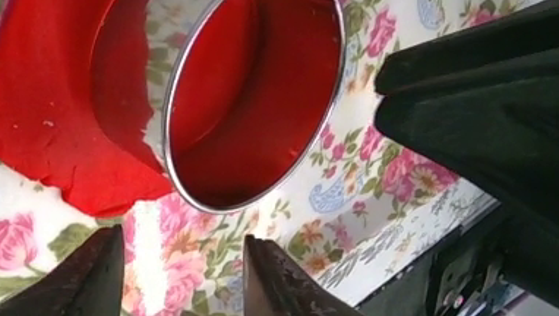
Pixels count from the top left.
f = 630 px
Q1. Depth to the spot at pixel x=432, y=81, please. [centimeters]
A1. 18.4 cm

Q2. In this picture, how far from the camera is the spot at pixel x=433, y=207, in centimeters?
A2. 39.2 cm

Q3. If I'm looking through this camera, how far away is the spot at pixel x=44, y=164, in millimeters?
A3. 173 mm

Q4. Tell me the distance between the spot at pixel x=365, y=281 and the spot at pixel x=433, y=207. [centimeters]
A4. 6.4 cm

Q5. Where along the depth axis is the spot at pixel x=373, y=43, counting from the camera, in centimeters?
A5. 27.2 cm

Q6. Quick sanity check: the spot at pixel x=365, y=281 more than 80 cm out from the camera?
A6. nope

